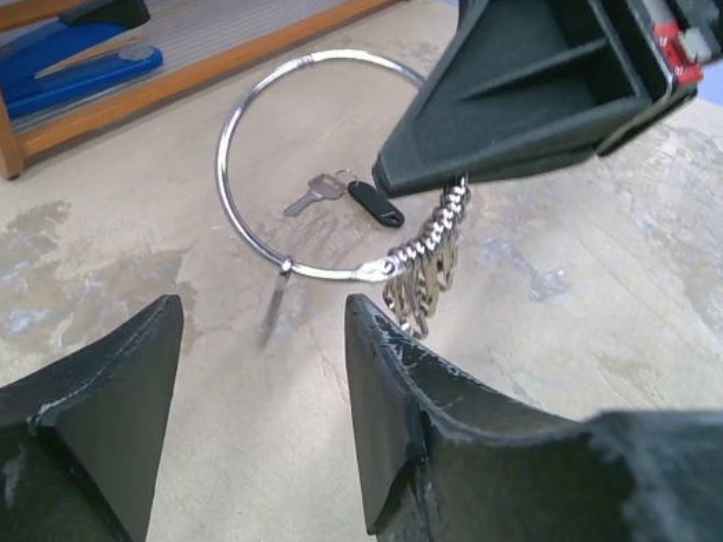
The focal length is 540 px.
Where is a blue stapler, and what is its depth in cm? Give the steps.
Pixel: (114, 13)
Edges: (60, 16), (90, 94)
Span in pixels = sqrt((90 - 60)^2 + (94 - 16)^2) = 84 px
Actual span ≈ 5.9 cm
Depth = focal length * actual span / span in pixels = 540 * 5.9 / 84 = 37.9 cm
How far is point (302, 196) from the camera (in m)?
0.370
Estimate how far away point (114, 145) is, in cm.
38.8
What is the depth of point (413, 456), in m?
0.072
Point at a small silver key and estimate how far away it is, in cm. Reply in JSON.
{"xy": [327, 186], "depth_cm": 38.0}
